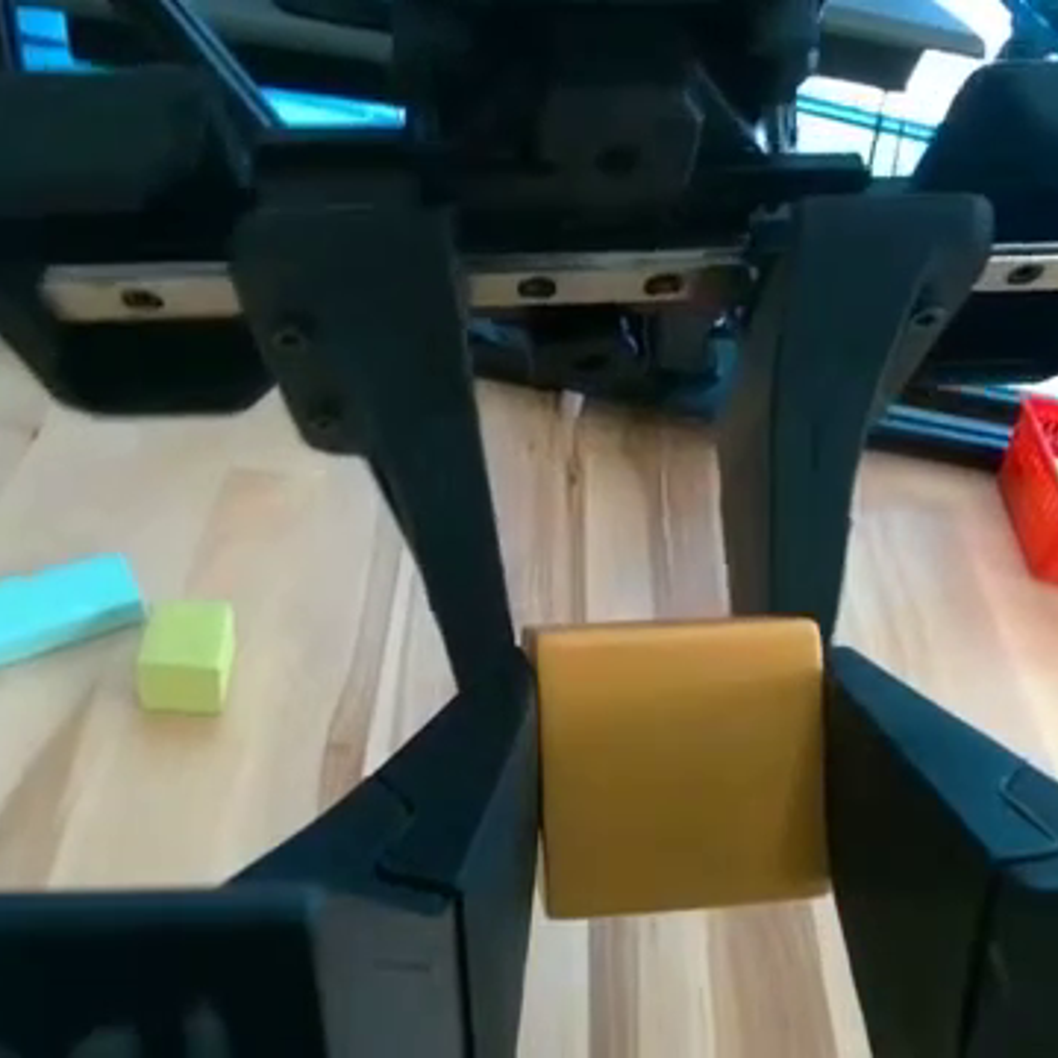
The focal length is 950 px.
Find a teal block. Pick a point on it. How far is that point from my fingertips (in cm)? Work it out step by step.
Where the fingertips would meet: at (672, 696), depth ≈ 10.9 cm
Teal block: at (42, 612), depth ≈ 35.8 cm
Forward = object depth − fingertip depth = 35.8 − 10.9 = 24.9 cm
Right of the fingertips ≈ -21.5 cm
Down from the fingertips ≈ 1.1 cm
Total distance = √(forward² + right² + down²) = √(24.9² + (-21.5)² + 1.1²) = 32.9 cm
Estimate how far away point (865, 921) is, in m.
0.08
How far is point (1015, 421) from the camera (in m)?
0.61
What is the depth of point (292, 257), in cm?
12.5
